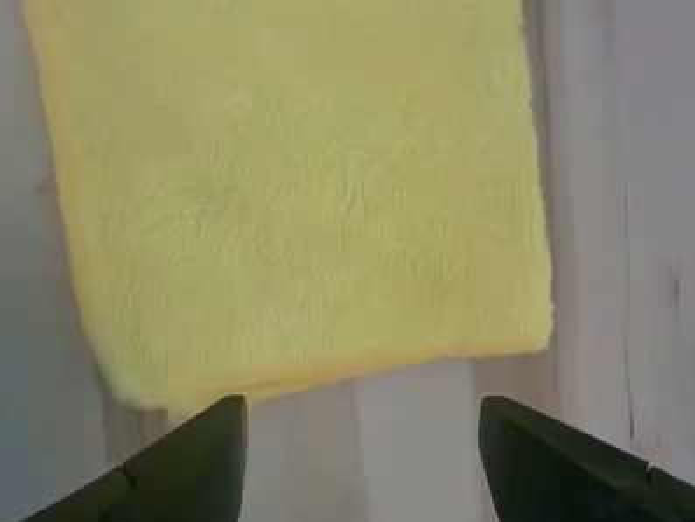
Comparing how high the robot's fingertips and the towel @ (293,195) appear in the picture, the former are lower.
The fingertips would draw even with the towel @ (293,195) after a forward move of 0.08 m.
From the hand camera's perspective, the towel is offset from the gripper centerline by 0.03 m up.
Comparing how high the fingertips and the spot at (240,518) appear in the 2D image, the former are higher.
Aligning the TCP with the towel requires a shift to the left.
